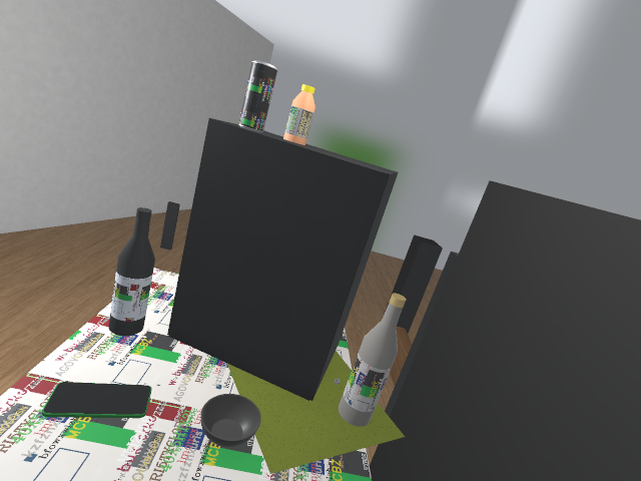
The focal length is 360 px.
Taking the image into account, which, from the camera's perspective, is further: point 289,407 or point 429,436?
point 429,436

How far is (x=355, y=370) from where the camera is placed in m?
0.765

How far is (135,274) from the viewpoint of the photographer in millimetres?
791

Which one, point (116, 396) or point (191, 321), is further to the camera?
point (191, 321)

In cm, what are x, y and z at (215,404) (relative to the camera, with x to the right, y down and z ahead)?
(-20.1, 31.5, 68.3)

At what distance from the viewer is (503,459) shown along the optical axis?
78.0cm

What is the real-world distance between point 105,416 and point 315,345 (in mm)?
403

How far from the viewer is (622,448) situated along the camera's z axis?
55.2 centimetres

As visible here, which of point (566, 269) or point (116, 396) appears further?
point (566, 269)

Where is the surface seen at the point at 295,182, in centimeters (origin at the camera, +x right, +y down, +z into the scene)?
(-4.9, -11.6, 71.3)

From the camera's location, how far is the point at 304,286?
29.62 inches

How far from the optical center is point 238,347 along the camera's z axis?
0.828 meters

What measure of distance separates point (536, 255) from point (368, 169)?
49.0 centimetres

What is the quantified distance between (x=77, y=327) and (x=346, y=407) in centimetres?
196.6

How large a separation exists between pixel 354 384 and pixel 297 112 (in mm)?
608

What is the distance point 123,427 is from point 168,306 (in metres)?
0.418

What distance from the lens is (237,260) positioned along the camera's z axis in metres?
0.783

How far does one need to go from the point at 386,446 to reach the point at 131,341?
1040 millimetres

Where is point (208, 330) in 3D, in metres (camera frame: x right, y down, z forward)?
(-0.264, 0.212, 0.841)

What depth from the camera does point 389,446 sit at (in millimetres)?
1341

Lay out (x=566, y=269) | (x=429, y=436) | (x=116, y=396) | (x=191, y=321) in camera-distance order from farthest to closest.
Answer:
(x=429, y=436) > (x=191, y=321) > (x=566, y=269) > (x=116, y=396)

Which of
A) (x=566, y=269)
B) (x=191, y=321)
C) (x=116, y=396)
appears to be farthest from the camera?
(x=191, y=321)

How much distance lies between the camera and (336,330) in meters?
0.757
